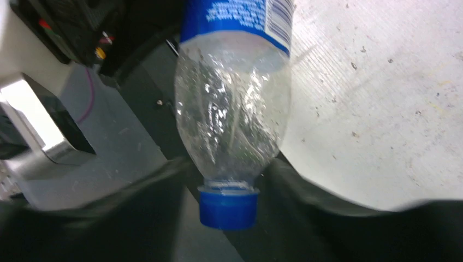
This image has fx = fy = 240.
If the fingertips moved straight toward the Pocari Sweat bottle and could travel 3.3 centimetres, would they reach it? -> No
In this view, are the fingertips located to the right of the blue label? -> No
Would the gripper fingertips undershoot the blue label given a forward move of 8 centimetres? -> No
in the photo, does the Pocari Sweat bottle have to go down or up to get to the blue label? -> Up
